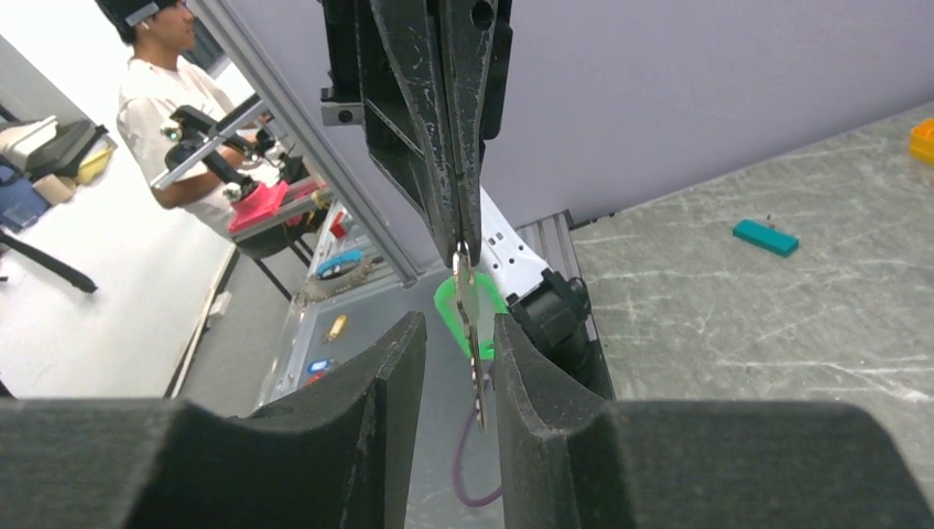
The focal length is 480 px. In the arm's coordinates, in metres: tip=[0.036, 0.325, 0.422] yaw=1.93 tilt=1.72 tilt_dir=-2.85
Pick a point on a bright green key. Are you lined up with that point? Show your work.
Bright green key: pixel (471, 316)
Going straight down, the gripper lands at: (461, 329)
Offset right in the image ≈ 0.003 m
Offset up in the image ≈ 0.005 m
Image right, in the arm's axes = (cos(yaw), sin(yaw)) = (cos(1.93), sin(1.93)) = (-0.352, 0.936)
Image up, in the arm's axes = (-sin(yaw), cos(yaw)) = (-0.936, -0.352)
Move = offset right · image right + offset up · image up = 0.003 · (-0.352, 0.936) + 0.005 · (-0.936, -0.352) = (-0.006, 0.001) m
Target = tip + move = (0.036, 0.325) + (-0.006, 0.001) = (0.030, 0.326) m
Length of the move = √((-0.006)² + 0.001²) = 0.006 m
Lined up (within 0.02 m)? 0.006 < 0.02, so yes
